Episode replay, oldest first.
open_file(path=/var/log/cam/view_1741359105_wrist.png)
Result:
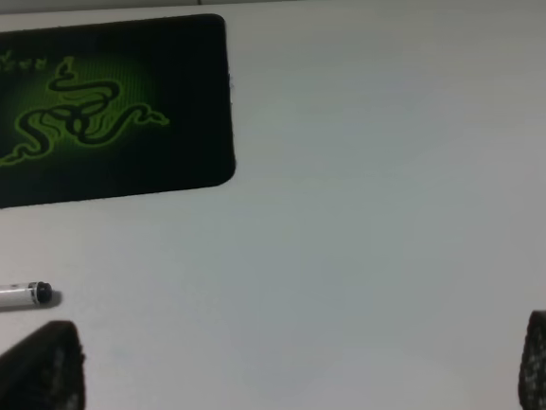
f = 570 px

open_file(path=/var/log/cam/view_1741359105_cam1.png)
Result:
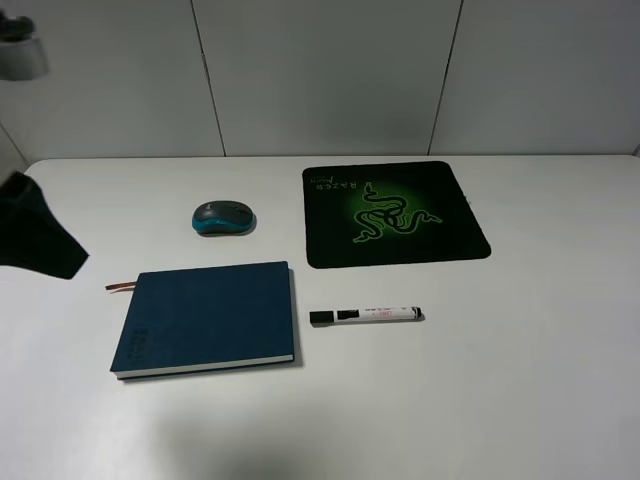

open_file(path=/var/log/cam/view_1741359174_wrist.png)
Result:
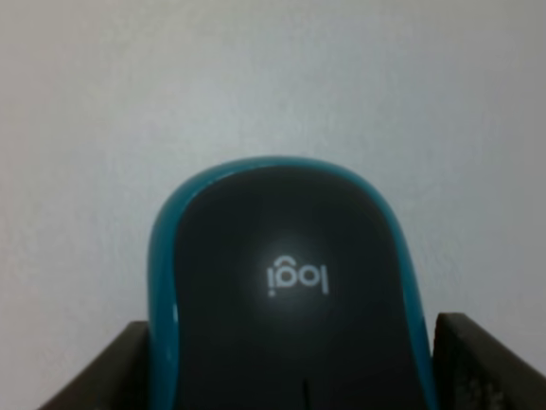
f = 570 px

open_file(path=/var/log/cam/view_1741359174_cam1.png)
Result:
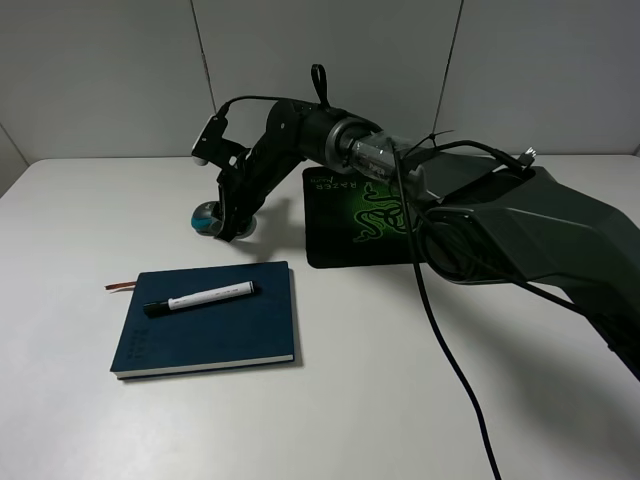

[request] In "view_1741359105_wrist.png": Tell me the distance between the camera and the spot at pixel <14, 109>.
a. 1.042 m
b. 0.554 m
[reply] b
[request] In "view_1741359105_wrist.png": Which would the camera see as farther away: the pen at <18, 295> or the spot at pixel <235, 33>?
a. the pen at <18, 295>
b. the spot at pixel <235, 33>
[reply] b
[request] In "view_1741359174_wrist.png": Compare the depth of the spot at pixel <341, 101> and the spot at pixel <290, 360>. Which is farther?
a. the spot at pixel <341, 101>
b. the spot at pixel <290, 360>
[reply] a
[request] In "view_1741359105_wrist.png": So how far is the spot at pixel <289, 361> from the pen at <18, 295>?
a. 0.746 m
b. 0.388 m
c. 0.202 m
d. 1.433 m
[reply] c
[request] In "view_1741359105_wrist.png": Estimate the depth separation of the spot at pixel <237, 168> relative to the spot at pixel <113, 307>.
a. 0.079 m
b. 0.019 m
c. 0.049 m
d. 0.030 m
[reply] a
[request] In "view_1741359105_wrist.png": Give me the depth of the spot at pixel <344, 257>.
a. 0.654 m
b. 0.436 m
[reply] b
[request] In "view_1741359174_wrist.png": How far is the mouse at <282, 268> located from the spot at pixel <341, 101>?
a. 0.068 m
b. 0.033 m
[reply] a
